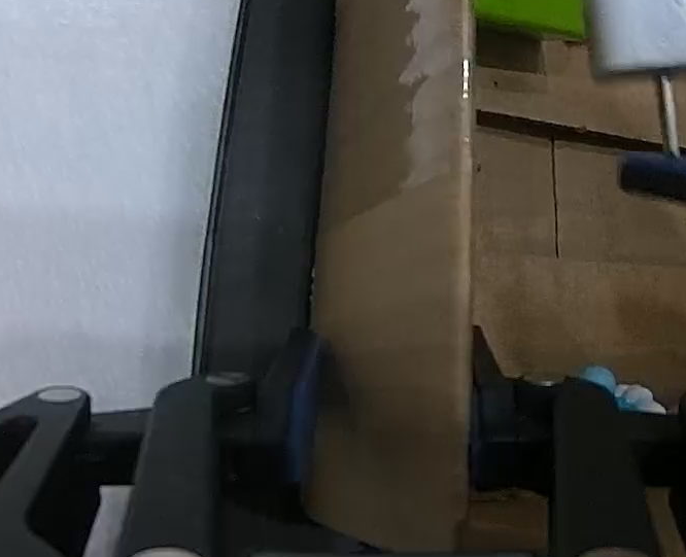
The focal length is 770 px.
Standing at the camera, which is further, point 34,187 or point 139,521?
point 34,187

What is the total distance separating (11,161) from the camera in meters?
0.21

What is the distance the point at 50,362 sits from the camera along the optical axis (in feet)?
0.68

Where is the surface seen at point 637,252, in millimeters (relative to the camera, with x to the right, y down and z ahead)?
(98, -7, 246)

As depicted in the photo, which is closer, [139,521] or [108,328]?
[139,521]

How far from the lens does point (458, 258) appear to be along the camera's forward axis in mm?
124

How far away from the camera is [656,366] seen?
0.24 m

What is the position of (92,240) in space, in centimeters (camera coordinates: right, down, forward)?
(-7.2, -1.0, 21.3)

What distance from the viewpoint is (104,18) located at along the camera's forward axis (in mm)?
221

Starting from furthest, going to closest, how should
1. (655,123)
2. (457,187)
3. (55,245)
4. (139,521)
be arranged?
(655,123)
(55,245)
(457,187)
(139,521)

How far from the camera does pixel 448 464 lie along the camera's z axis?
0.12 m

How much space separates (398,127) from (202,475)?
90mm

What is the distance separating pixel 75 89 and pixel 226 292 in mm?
76

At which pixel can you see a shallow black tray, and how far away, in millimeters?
[260, 53], 229 millimeters

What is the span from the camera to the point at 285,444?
0.340 feet

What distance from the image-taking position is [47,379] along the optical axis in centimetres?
20.5

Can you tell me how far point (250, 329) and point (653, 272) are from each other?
0.13m

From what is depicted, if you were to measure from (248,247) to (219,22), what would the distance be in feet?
0.24
